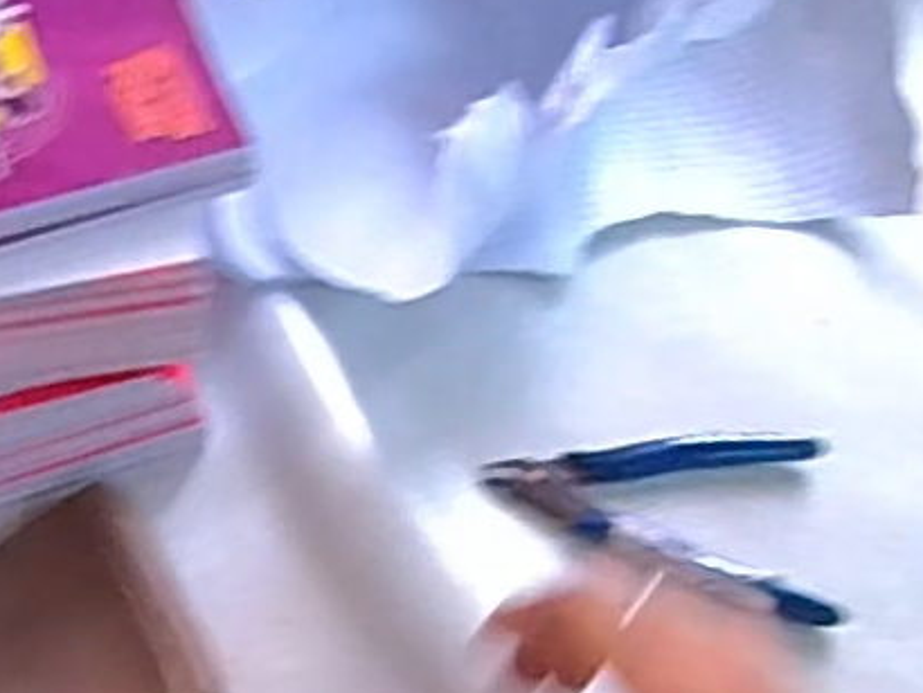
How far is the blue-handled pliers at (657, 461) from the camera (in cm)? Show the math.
Edge pixels: (491, 465), (808, 465)
Actual span across the view ~ 11.2 cm
Apparent span = 808 - 491 = 317 px
Focal length ~ 1340 px
Distance from the camera = focal length * actual span / apparent span = 1340 * 11.2 / 317 = 47.3 cm
